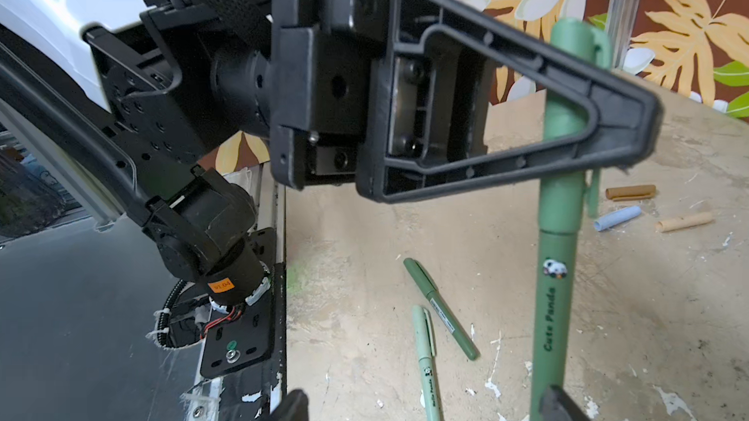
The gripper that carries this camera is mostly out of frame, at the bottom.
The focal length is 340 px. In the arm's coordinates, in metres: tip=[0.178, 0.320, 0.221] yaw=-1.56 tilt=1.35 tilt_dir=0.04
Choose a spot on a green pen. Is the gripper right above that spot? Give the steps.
Green pen: at (427, 286)
Where the gripper would land: below the image
Offset right in the image ≈ -0.017 m
Offset up in the image ≈ 0.200 m
Image right, in the arm's axes = (cos(yaw), sin(yaw)) = (cos(-1.56), sin(-1.56)) = (0.011, -1.000)
Image up, in the arm's axes = (-sin(yaw), cos(yaw)) = (1.000, 0.011)
Move = offset right × image right + offset up × image up = -0.017 × (0.011, -1.000) + 0.200 × (1.000, 0.011) = (0.200, 0.019) m
Goal = tip + move = (0.178, 0.320) + (0.200, 0.019) = (0.378, 0.339) m
Length of the move = √(0.200² + 0.019²) = 0.201 m
Lined up (within 0.02 m)? 0.201 ≥ 0.02, so no
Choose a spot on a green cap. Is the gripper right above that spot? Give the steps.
Green cap: at (420, 315)
Where the gripper would land: below the image
Offset right in the image ≈ -0.025 m
Offset up in the image ≈ 0.166 m
Image right, in the arm's axes = (cos(yaw), sin(yaw)) = (cos(-1.56), sin(-1.56)) = (0.011, -1.000)
Image up, in the arm's axes = (-sin(yaw), cos(yaw)) = (1.000, 0.011)
Move = offset right × image right + offset up × image up = -0.025 × (0.011, -1.000) + 0.166 × (1.000, 0.011) = (0.166, 0.027) m
Goal = tip + move = (0.178, 0.320) + (0.166, 0.027) = (0.344, 0.347) m
Length of the move = √(0.166² + 0.027²) = 0.168 m
Lined up (within 0.02 m)? 0.168 ≥ 0.02, so no
